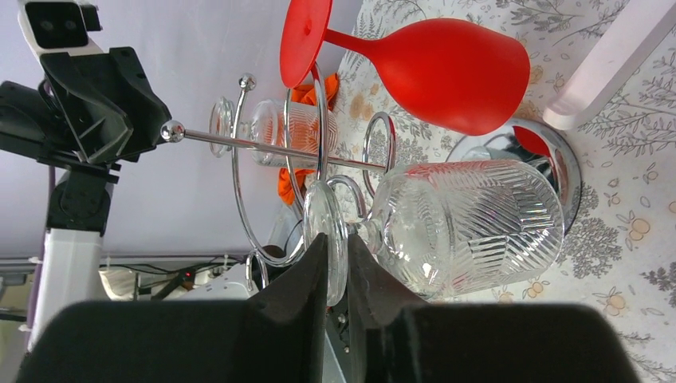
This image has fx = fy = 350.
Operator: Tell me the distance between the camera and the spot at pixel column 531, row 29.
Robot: 33.6 centimetres
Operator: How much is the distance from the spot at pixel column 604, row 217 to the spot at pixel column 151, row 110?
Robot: 39.1 centimetres
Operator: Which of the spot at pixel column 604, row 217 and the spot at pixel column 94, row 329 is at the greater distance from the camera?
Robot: The spot at pixel column 604, row 217
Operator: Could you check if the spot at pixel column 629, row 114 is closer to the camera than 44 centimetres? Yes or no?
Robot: Yes
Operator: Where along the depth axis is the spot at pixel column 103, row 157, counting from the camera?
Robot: 30.5 centimetres
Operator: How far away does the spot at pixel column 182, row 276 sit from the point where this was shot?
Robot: 87.7 centimetres
